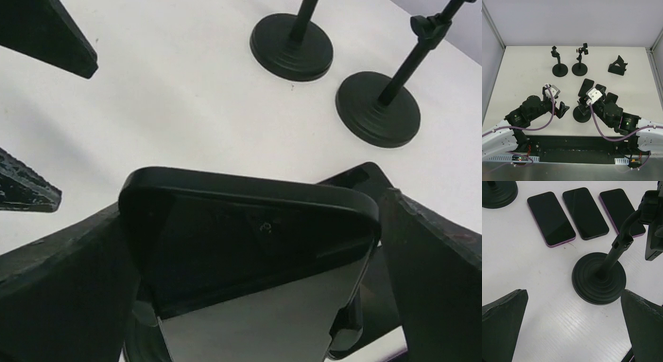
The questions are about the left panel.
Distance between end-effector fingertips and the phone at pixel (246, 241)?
It measures 35 millimeters.
